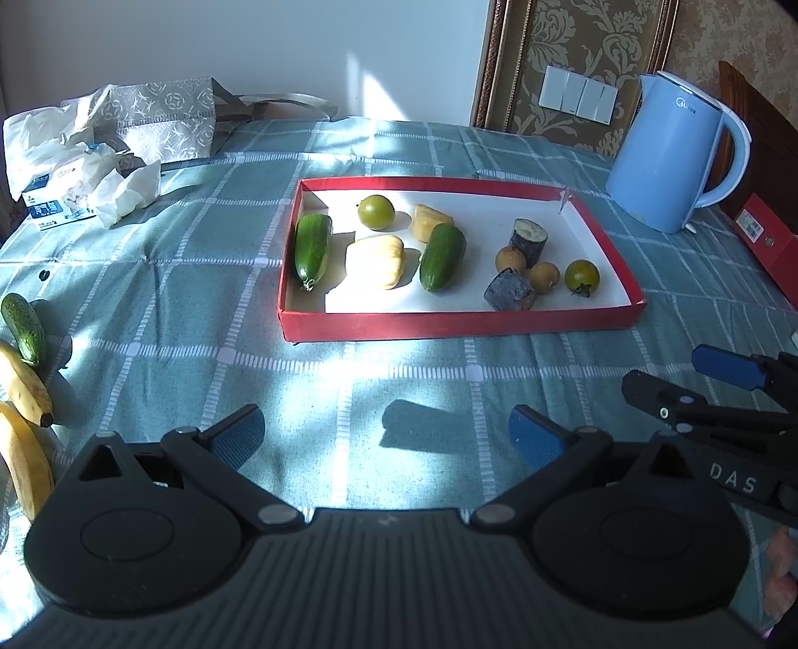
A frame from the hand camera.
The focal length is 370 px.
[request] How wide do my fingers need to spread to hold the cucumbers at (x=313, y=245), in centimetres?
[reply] 2.8 centimetres
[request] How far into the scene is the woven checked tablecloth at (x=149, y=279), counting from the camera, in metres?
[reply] 0.297 metres
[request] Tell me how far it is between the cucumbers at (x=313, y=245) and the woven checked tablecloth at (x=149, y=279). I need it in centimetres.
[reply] 16.6 centimetres
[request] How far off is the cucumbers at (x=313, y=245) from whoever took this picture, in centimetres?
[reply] 29.2 centimetres
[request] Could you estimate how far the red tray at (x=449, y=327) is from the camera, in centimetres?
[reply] 26.9 centimetres
